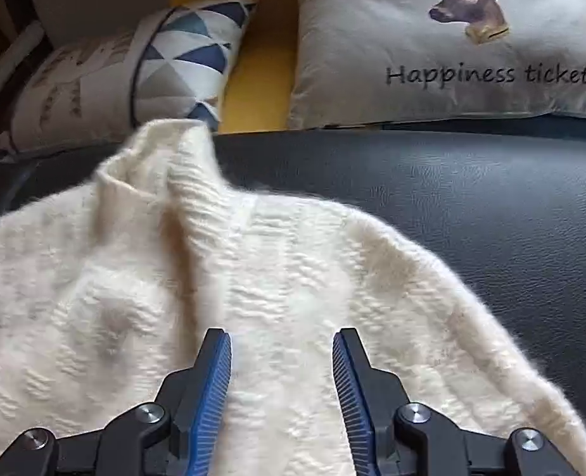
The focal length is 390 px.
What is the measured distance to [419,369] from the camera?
149mm

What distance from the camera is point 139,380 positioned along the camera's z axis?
156 mm

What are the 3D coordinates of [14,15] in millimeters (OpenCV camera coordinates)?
(-748, -604, 726)

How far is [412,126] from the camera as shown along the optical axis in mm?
477

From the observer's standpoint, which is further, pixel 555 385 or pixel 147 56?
pixel 147 56

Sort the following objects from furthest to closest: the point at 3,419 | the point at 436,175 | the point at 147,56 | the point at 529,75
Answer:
the point at 147,56 > the point at 529,75 > the point at 436,175 > the point at 3,419

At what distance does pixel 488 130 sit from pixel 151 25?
22.25 inches

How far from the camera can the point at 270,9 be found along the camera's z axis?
0.628 metres

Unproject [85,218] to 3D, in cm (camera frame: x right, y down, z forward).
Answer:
(-12.9, -1.2, 21.9)

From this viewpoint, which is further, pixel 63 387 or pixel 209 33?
pixel 209 33

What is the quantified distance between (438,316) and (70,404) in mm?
179

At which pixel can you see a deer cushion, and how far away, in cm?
[467,39], 40.3 cm

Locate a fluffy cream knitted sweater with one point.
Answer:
(289, 286)

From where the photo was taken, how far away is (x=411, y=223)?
0.206 m

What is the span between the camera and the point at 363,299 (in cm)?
16.7

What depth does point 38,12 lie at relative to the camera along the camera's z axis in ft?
2.237

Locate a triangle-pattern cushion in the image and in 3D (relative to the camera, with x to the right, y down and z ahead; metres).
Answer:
(137,70), at (-0.233, -0.253, 0.518)

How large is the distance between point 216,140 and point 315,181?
3.54 inches

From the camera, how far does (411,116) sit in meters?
0.466

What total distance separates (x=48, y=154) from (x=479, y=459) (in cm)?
74.9
